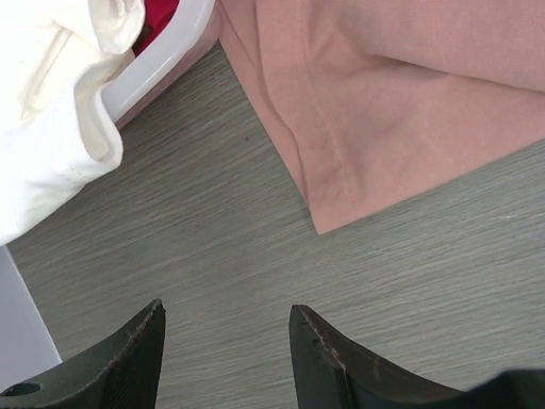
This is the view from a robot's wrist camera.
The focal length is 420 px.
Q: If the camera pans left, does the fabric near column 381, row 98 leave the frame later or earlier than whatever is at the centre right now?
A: Earlier.
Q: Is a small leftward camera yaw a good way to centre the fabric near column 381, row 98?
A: No.
